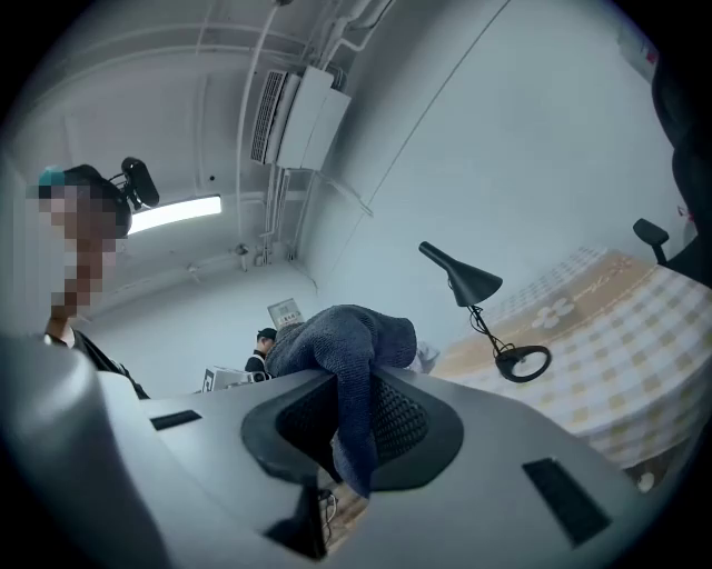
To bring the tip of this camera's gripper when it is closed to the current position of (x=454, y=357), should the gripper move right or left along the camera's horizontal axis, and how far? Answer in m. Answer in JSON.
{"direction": "right", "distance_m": 0.533}

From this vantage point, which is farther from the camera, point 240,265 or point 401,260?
point 240,265

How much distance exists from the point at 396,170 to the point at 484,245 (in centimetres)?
93.7

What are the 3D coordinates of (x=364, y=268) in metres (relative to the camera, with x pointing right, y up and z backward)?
(0.126, 0.169, -1.939)

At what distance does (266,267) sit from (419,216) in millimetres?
2616

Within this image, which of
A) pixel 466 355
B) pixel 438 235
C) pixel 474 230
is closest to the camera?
pixel 466 355

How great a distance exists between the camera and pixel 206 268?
2088 millimetres

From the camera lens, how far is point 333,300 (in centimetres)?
267.4

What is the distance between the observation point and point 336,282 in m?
2.448

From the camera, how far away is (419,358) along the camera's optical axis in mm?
1600

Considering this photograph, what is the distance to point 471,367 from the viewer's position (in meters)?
0.568

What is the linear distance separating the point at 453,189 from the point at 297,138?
1442 millimetres

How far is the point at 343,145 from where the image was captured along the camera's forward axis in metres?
1.571

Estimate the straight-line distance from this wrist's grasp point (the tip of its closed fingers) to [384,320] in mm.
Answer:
42

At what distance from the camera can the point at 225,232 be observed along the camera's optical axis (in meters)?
2.027

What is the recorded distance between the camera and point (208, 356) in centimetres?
174.9

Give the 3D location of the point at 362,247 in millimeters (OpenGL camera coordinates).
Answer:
(97, 403, -1864)

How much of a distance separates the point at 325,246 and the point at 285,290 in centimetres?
107.6

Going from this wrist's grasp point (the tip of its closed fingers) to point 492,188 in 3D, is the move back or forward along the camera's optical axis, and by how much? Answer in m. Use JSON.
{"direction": "forward", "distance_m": 0.704}

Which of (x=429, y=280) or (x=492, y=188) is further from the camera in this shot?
(x=429, y=280)

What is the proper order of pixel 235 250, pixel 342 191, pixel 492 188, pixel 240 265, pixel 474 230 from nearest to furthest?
1. pixel 492 188
2. pixel 474 230
3. pixel 342 191
4. pixel 235 250
5. pixel 240 265

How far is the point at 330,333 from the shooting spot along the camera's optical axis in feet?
0.330

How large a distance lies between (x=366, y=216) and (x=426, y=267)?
0.808m

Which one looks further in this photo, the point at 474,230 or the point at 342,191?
the point at 342,191

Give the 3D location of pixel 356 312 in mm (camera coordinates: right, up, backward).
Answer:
(2, -21, -114)

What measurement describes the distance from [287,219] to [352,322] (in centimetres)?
276.5

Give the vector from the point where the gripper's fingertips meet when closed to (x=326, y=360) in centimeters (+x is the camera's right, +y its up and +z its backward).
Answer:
(-0.9, 0.6, 1.2)
